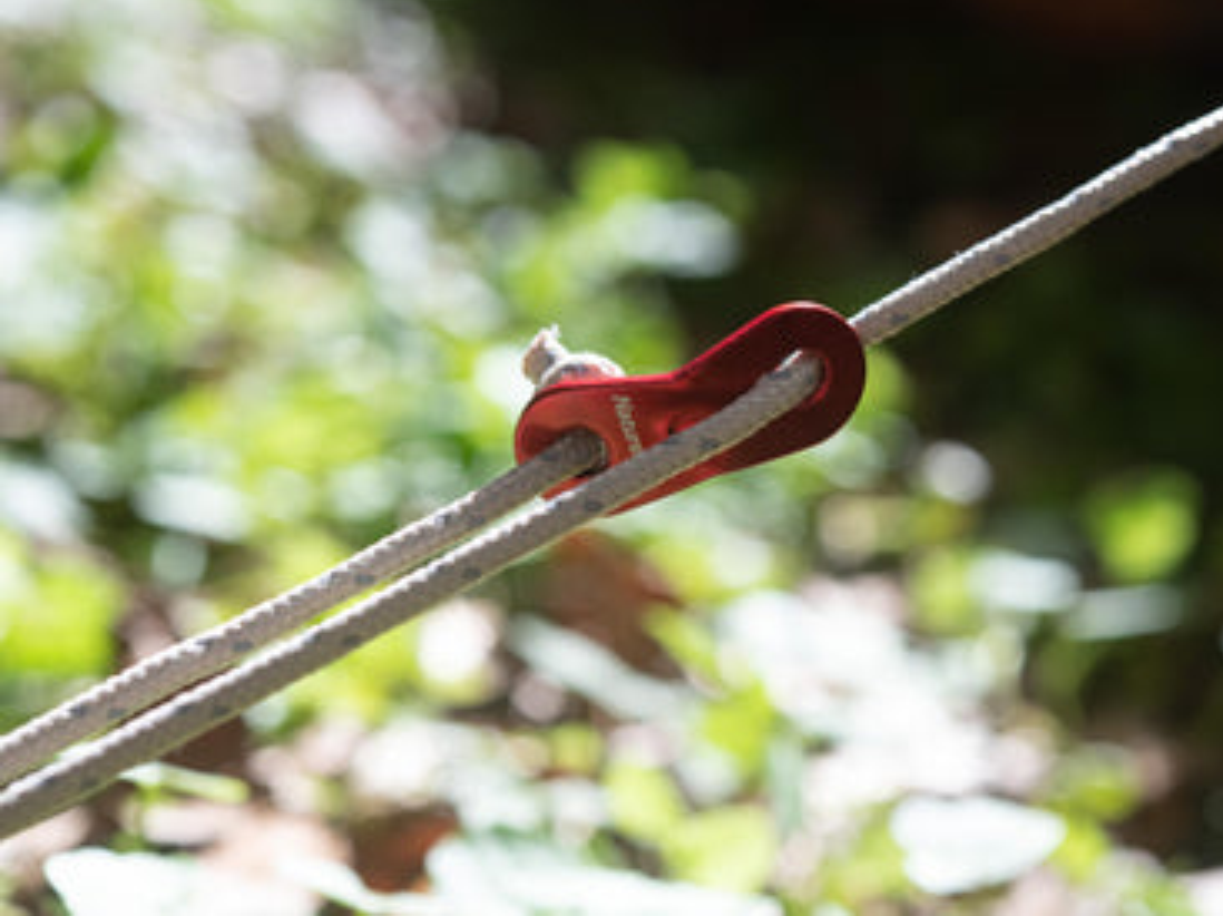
- the green leaf @ (x=1144, y=523) camera distance: 25 inches
